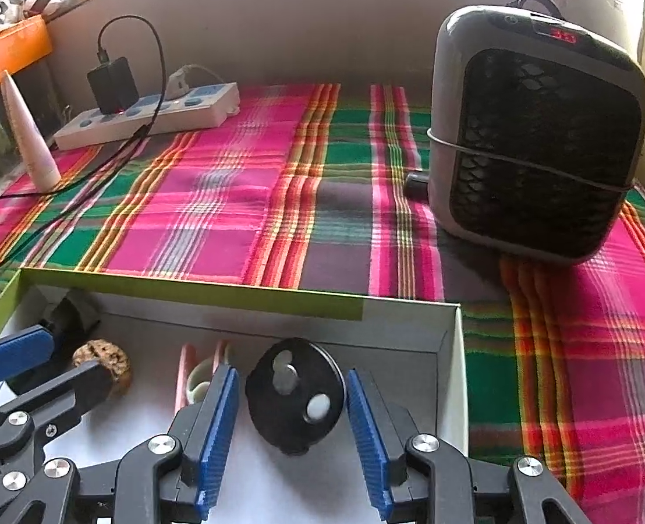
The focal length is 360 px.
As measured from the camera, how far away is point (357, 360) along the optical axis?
0.498ft

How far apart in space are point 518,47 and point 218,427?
7.06 inches

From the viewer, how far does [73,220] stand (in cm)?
24.8

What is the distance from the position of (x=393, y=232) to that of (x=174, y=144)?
23.6 cm

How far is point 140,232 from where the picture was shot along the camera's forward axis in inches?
8.88

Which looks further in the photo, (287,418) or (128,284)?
(128,284)

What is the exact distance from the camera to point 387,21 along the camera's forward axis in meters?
0.38

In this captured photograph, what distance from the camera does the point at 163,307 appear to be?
160 millimetres

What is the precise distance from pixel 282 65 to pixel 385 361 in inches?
17.01

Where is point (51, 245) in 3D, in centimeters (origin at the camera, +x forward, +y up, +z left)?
(22.8, 1.7, 21.6)

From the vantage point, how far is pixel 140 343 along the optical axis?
162mm

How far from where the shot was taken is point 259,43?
16.46 inches

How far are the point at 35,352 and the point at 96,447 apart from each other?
0.05 metres

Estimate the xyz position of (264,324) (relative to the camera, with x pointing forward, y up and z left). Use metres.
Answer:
(0.154, -0.027, 0.025)

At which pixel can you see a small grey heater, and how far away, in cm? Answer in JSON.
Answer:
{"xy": [537, 134], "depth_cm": 13.7}

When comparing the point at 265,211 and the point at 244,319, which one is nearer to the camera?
the point at 244,319

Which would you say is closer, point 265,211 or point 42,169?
point 265,211

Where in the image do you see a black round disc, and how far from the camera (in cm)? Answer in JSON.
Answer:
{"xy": [295, 396], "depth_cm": 12.1}

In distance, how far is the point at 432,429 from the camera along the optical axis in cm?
12.8
